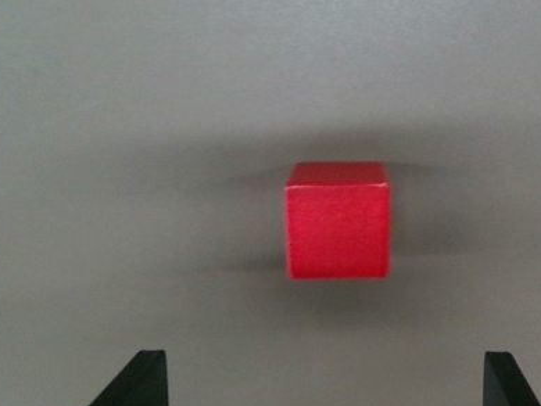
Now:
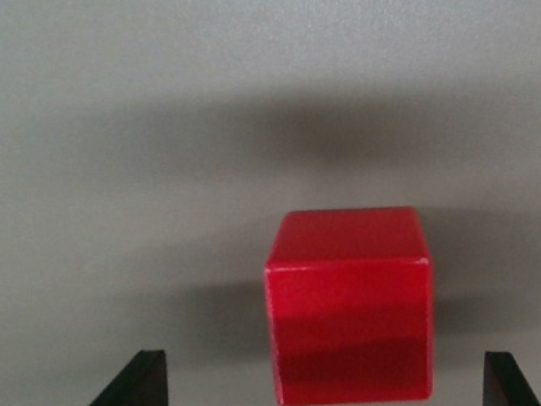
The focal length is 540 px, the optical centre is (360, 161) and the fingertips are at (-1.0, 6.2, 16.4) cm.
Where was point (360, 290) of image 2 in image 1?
[344, 202]
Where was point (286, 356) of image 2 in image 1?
[295, 243]
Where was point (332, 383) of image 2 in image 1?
[324, 262]
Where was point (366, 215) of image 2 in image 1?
[351, 165]
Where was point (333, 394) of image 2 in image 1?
[324, 270]
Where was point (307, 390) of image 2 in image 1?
[307, 266]
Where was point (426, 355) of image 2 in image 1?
[385, 246]
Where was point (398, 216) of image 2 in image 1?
[371, 164]
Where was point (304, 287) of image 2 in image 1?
[309, 198]
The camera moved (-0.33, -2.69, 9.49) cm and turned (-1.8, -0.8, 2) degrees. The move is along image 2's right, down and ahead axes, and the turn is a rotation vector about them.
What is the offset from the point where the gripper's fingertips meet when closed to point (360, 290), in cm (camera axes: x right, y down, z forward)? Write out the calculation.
Same point in image 1: (344, 202)
Lens distortion: small
With the camera's turn undone = (344, 202) rotated by (1.8, 0.8, -2) degrees = (353, 185)
Parallax in y = 185 − 290 = -105 px
Pixels from centre = 185 − 161 = 24 px
Depth = (focal length × move down − pixels from centre × move ahead) / parallax = (540 × (-2.69) − 24 × 9.49) / (-105) = (-1452.6 − 227.76) / (-105) = -1680.36 / (-105) = 16.0 cm
Right of the camera = (x − centre x) × depth / focal length = (360 − 360) × 16.0 / 540 = 0.0 cm
Down from the camera = (y − centre y) × depth / focal length = (290 − 161) × 16.0 / 540 = 3.8 cm
From the fingertips = (right, down, depth) − fingertips = (0.0, 3.8, 16.0) − (-1.0, 6.2, 16.4) = (1.0, -2.4, -0.4) cm
Between the fingers? no
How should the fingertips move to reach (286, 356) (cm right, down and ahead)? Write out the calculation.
Same point in image 1: (295, 243)
Lens distortion: small
With the camera's turn undone = (295, 243) rotated by (1.8, 0.8, -2) degrees = (305, 228)
Parallax in y = 228 − 356 = -128 px
Pixels from centre = 228 − 161 = 67 px
Depth = (focal length × move down − pixels from centre × move ahead) / parallax = (540 × (-2.69) − 67 × 9.49) / (-128) = (-1452.6 − 635.83) / (-128) = -2088.43 / (-128) = 16.3 cm
Right of the camera = (x − centre x) × depth / focal length = (286 − 360) × 16.3 / 540 = -2.2 cm
Down from the camera = (y − centre y) × depth / focal length = (356 − 161) × 16.3 / 540 = 5.9 cm
From the fingertips = (right, down, depth) − fingertips = (-2.2, 5.9, 16.3) − (-1.0, 6.2, 16.4) = (-1.2, -0.3, -0.1) cm
Between the fingers? yes
